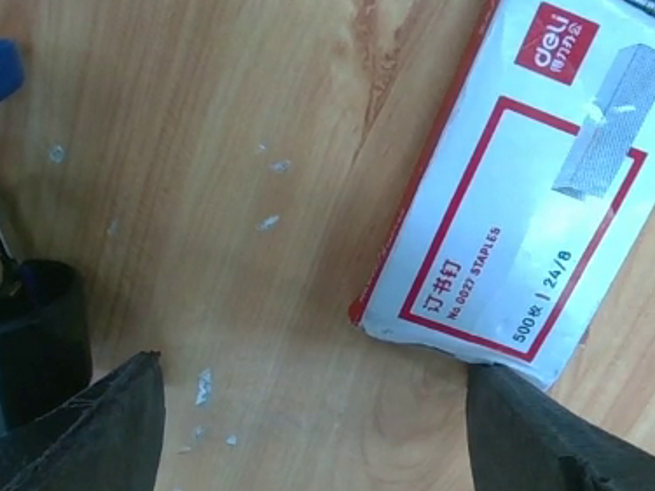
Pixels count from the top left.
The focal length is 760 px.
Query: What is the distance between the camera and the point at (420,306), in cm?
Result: About 13.5 cm from the camera.
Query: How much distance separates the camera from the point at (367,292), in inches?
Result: I'd say 5.3 in.
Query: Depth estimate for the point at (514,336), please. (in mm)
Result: Roughly 137 mm from the viewpoint.
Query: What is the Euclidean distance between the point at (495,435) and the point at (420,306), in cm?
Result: Approximately 2.6 cm.
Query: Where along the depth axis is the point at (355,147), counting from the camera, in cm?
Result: 13.7 cm from the camera.
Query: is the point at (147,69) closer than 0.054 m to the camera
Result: No.
